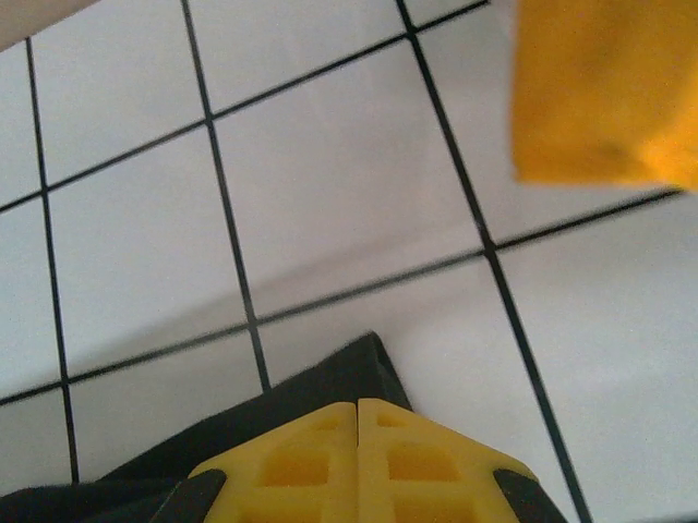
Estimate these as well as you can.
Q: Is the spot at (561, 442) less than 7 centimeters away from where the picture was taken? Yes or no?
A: No
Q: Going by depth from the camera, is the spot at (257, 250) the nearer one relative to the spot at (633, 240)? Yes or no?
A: No
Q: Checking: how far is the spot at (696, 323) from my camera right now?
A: 13.9 centimeters
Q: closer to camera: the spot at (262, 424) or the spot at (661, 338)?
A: The spot at (661, 338)
